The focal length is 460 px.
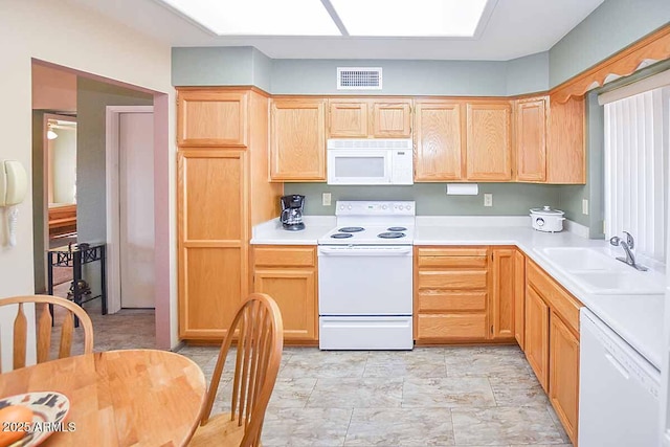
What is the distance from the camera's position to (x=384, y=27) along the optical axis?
2.95 metres

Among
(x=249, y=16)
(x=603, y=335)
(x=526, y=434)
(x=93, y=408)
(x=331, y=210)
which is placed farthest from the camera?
(x=331, y=210)

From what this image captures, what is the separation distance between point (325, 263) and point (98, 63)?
194 cm

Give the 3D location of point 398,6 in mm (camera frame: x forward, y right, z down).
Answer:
(2592, 360, -1233)

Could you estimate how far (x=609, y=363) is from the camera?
5.27 ft

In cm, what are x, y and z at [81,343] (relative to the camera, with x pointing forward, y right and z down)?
(359, -200, 95)

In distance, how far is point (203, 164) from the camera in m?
3.39

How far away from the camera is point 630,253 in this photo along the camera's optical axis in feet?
8.17

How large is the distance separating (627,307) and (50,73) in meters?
4.65

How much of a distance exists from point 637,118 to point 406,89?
1.63m

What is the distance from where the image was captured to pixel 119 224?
4422 mm

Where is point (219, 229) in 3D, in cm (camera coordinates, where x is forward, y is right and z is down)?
(341, -87, 5)

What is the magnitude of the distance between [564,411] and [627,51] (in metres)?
1.75

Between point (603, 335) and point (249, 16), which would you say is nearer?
point (603, 335)

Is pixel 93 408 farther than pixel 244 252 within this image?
No

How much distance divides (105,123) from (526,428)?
4.28m

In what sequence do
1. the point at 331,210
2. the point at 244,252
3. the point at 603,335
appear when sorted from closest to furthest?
the point at 603,335, the point at 244,252, the point at 331,210

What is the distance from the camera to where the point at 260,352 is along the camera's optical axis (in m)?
1.53

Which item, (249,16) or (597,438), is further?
(249,16)

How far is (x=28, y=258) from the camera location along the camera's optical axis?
85.2 inches

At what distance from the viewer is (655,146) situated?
8.28 ft

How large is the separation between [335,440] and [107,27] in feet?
8.68

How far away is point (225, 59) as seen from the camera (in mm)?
3320
